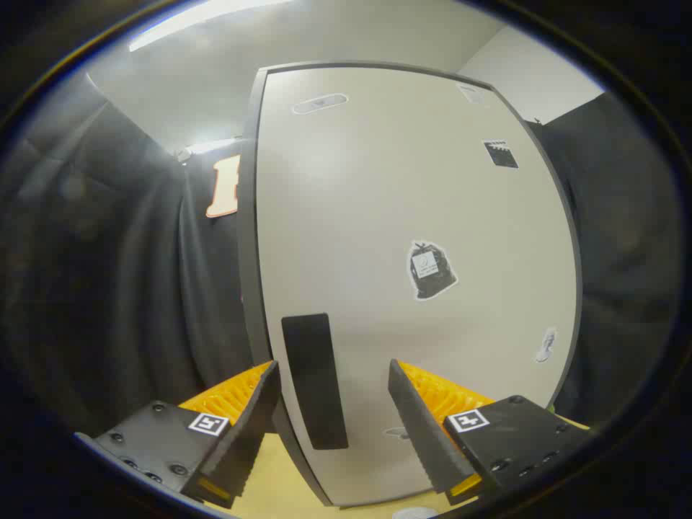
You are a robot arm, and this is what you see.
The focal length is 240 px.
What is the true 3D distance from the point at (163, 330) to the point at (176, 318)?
approximately 8.2 cm

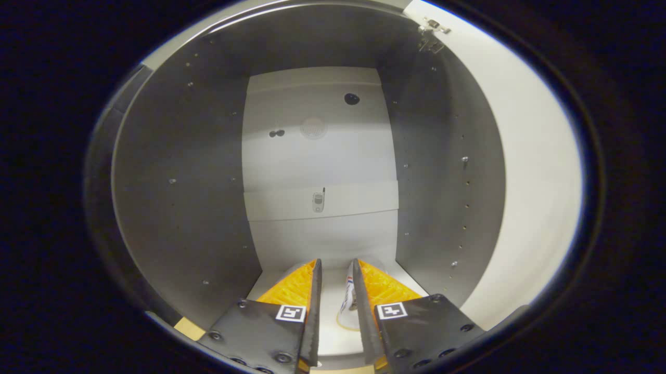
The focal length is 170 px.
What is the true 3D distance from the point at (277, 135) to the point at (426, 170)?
approximately 30.9 cm

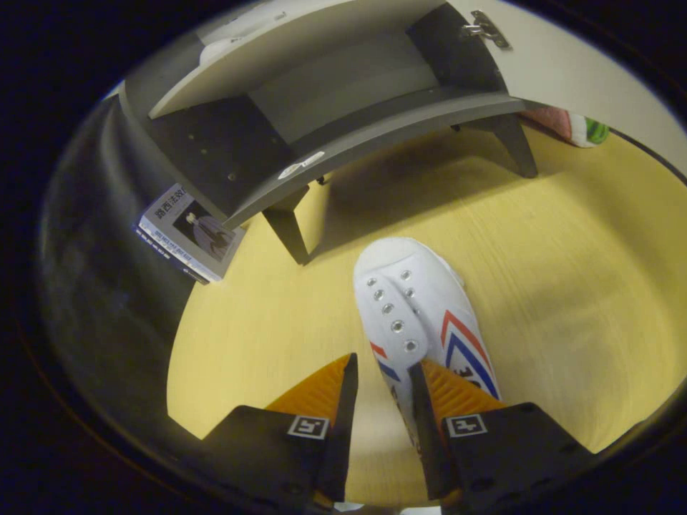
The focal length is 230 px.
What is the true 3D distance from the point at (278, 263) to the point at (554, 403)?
approximately 41.2 cm

